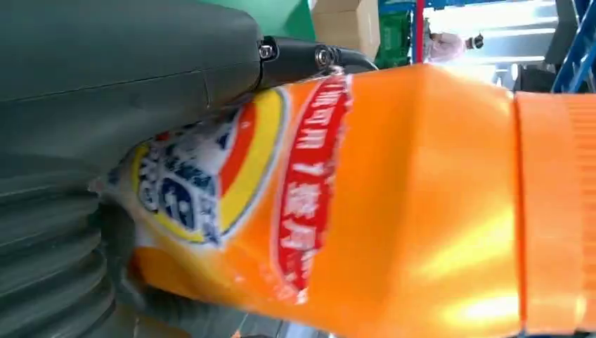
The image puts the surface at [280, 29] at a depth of 621 millimeters.
